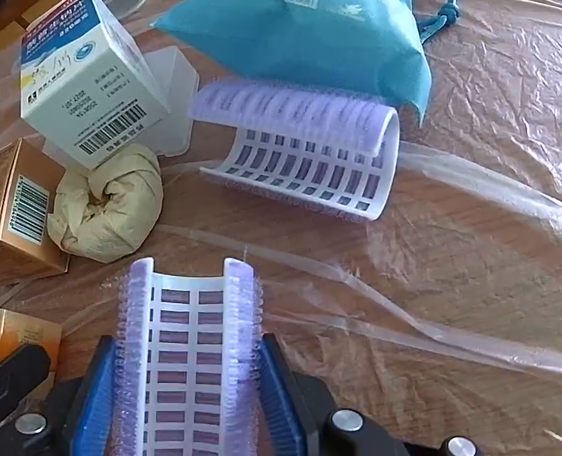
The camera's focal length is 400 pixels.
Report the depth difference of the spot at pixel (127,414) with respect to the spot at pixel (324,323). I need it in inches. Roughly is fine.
-2
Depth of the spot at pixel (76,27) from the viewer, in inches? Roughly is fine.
6
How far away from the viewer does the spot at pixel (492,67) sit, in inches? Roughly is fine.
6
